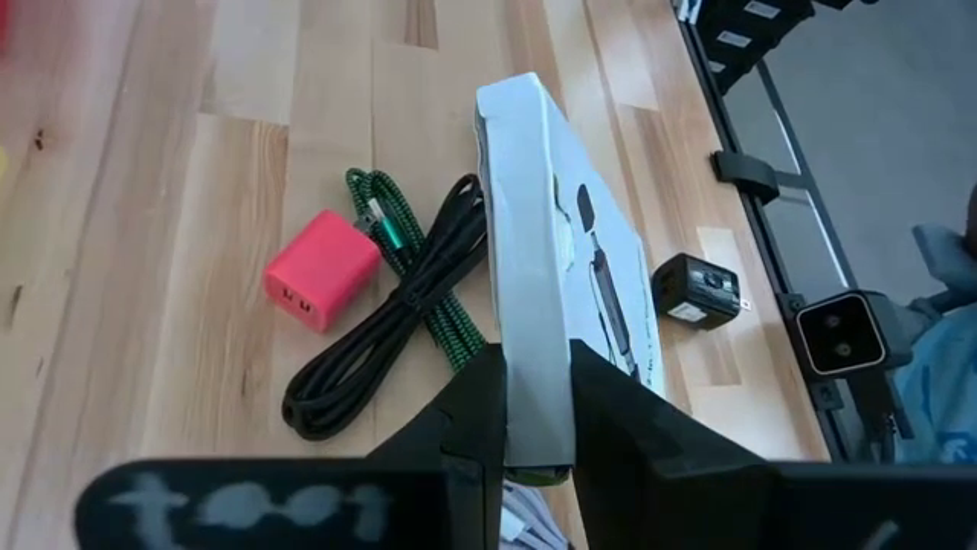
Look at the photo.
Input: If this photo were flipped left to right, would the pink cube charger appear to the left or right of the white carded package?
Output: Right
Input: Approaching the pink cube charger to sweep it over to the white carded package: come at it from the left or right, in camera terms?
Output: Left
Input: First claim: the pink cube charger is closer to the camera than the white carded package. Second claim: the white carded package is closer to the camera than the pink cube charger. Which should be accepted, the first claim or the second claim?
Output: The second claim
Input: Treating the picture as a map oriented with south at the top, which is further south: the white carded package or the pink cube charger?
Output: The white carded package
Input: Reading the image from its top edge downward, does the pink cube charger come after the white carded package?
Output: Yes
